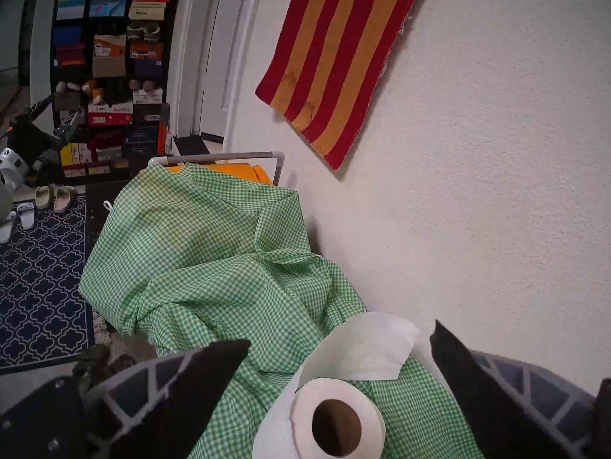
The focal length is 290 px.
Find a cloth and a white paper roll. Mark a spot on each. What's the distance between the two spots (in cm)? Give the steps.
Cloth: pixel (201, 256), depth ~ 44.1 cm
White paper roll: pixel (303, 458), depth ~ 20.3 cm
Offset across the image ~ 24.1 cm
Depth offset = 44.1 - 20.3 = 23.8 cm
Straight-line distance = sqrt(offset across the image**2 + depth offset**2) = sqrt(24.1**2 + 23.8**2) = 33.9 cm
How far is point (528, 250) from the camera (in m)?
0.334
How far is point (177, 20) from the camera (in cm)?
134.3
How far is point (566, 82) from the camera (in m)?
0.264
